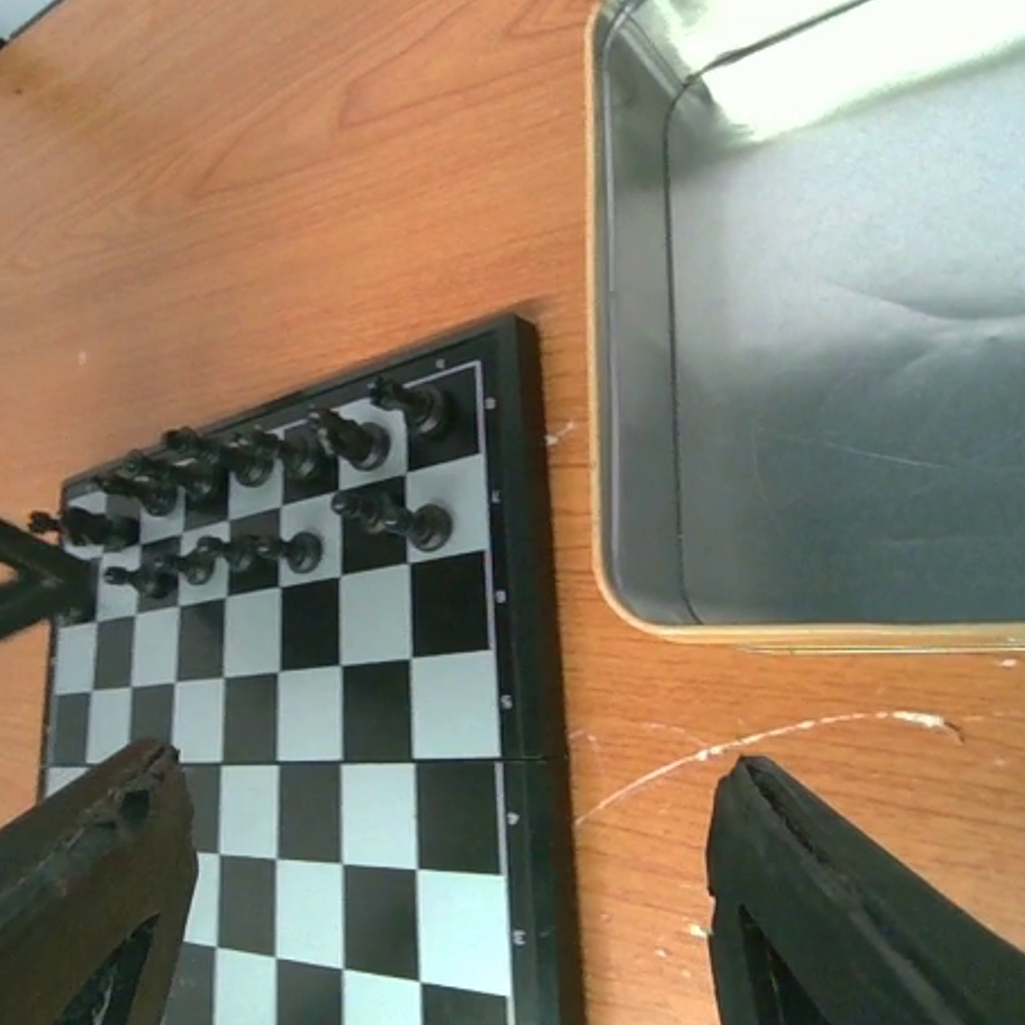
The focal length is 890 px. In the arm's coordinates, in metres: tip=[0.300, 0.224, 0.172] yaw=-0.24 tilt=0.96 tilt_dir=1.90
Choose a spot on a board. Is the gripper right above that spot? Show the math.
Board: at (360, 710)
Where the gripper would land: (862, 757)
Gap right in the image ≈ -0.154 m
Gap up in the image ≈ 0.014 m
Image right, in the arm's axes = (cos(yaw), sin(yaw)) = (cos(-0.24), sin(-0.24)) = (0.971, -0.238)
Image up, in the arm's axes = (-sin(yaw), cos(yaw)) = (0.238, 0.971)
Move = gap right · image right + gap up · image up = -0.154 · (0.971, -0.238) + 0.014 · (0.238, 0.971) = (-0.146, 0.050) m
Target = tip + move = (0.300, 0.224) + (-0.146, 0.050) = (0.154, 0.274) m
Distance to move = √((-0.146)² + 0.050²) = 0.154 m
Lined up (within 0.02 m)? 0.154 ≥ 0.02, so no
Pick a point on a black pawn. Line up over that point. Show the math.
Black pawn: at (425, 405)
Where the gripper would land: (862, 757)
Gap right in the image ≈ -0.117 m
Gap up in the image ≈ 0.111 m
Image right, in the arm's axes = (cos(yaw), sin(yaw)) = (cos(-0.24), sin(-0.24)) = (0.971, -0.238)
Image up, in the arm's axes = (-sin(yaw), cos(yaw)) = (0.238, 0.971)
Move = gap right · image right + gap up · image up = -0.117 · (0.971, -0.238) + 0.111 · (0.238, 0.971) = (-0.087, 0.136) m
Target = tip + move = (0.300, 0.224) + (-0.087, 0.136) = (0.213, 0.360) m
Distance to move = √((-0.087)² + 0.136²) = 0.161 m
Lined up before the move (within 0.02 m)? 0.161 ≥ 0.02, so no
